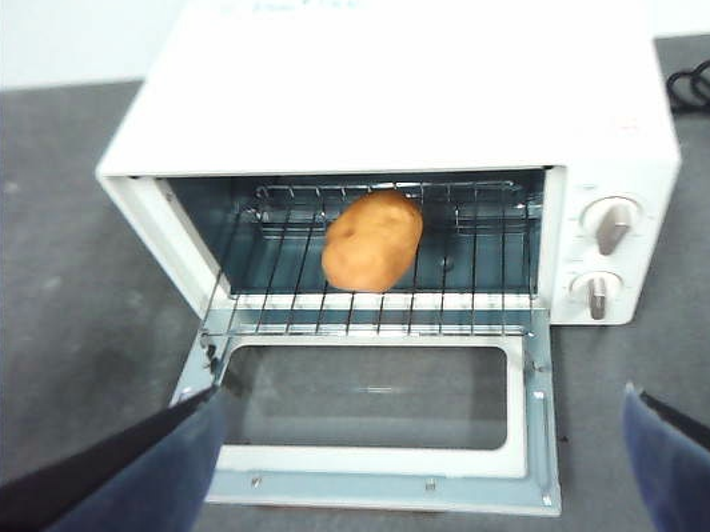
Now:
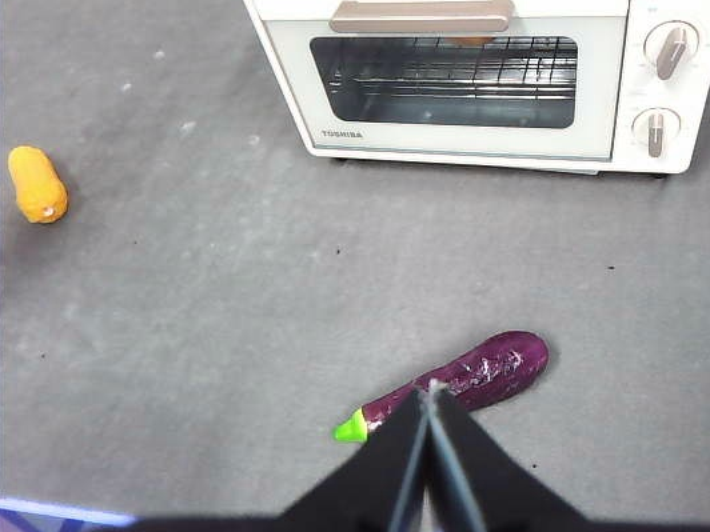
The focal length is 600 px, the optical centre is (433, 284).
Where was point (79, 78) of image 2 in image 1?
out of view
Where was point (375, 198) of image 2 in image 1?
[287, 367]
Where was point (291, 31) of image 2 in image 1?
[167, 212]
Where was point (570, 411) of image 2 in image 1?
out of view
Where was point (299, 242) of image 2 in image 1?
hidden
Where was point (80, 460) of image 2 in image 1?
out of view
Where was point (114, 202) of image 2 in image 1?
out of view
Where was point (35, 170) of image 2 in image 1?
out of view
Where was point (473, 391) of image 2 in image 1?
out of view
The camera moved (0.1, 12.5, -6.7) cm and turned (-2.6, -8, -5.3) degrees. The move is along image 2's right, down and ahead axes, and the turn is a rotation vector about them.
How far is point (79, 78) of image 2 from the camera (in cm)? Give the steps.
Match in image 1: out of view, so can't triangulate
Depth ≈ 79.3 cm
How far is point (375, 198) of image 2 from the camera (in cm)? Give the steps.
Match in image 1: (287, 367)
Lens distortion: small
Without the rotation = (287, 367) rotated by (2.6, 8, 5.3) degrees = (368, 328)
Parallax in y = 328 - 198 = 130 px
Pixels from centre = 328 - 284 = 44 px
Depth = (focal length × move down - pixels from centre × move ahead) / parallax = (600 × 12.5 - 44 × (-6.7)) / 130 = (7500 - (-294.8)) / 130 = 7794.8 / 130 = 60.0 cm
